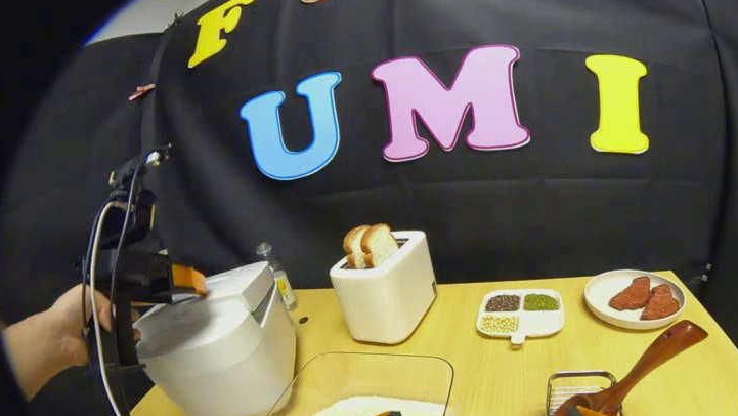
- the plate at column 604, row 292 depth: 0.493 m.
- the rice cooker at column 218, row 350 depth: 0.399 m.
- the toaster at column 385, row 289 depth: 0.540 m.
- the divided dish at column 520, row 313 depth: 0.517 m.
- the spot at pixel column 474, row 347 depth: 0.472 m.
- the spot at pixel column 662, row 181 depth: 0.594 m.
